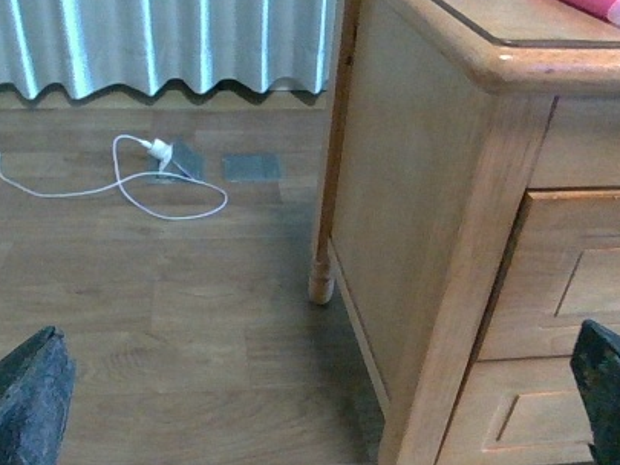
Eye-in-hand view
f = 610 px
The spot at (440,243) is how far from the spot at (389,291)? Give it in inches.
As the crow flies, the spot at (389,291) to the spot at (440,243) is 6.0 in.
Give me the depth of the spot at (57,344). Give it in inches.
Measured from the camera, the spot at (57,344) is 3.5 in away.
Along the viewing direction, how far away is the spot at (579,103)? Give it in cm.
The z-distance from the camera to the spot at (579,103) is 36.2 cm.
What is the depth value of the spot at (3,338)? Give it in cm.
The depth of the spot at (3,338) is 81.0 cm.
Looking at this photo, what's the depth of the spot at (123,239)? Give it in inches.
In this image, the depth of the spot at (123,239) is roughly 40.0 in.
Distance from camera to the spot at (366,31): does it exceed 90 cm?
no
